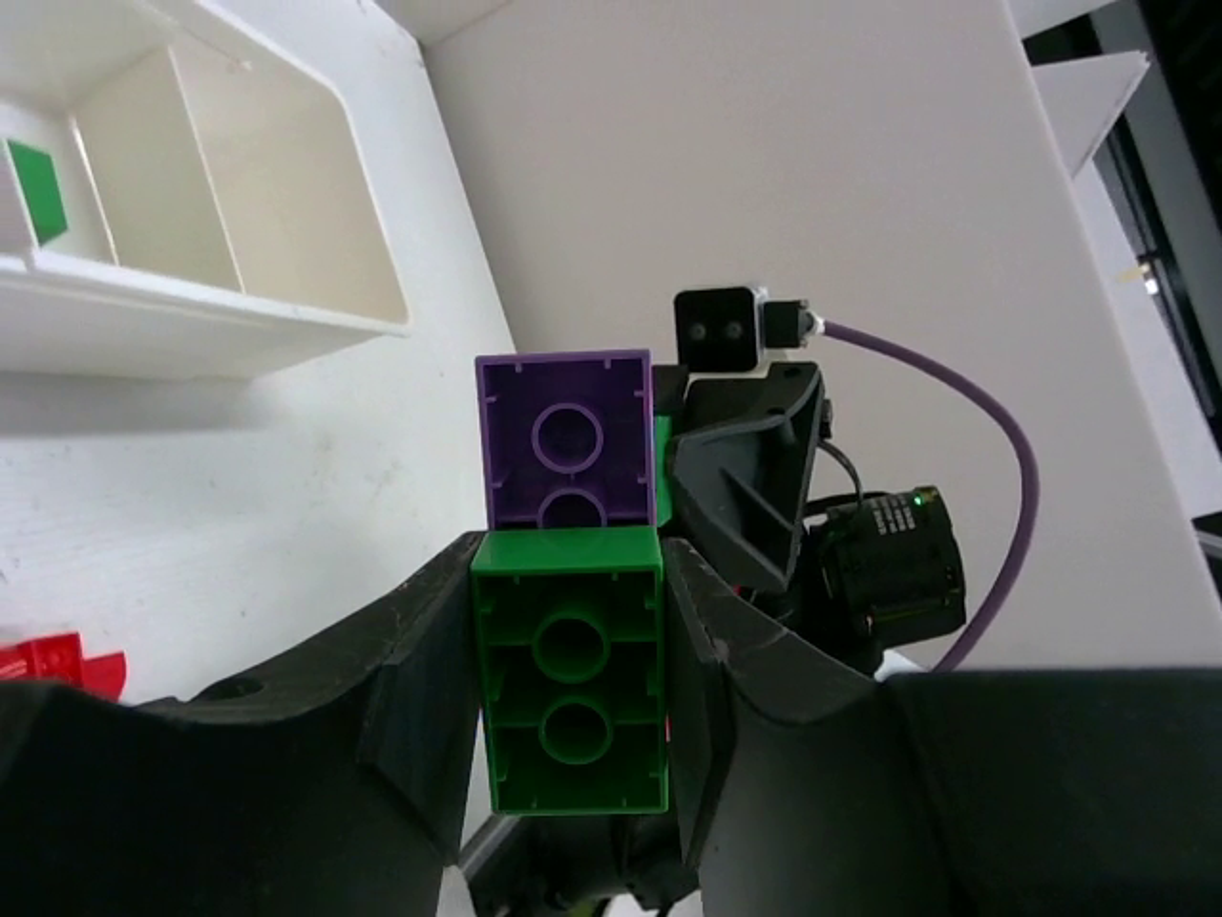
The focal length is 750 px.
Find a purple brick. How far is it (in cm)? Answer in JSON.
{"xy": [566, 419], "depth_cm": 14.3}
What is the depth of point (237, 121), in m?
0.377
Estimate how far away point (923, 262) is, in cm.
70.9
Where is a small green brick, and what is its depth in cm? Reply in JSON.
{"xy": [35, 167], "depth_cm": 27.5}
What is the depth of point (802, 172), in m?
0.734
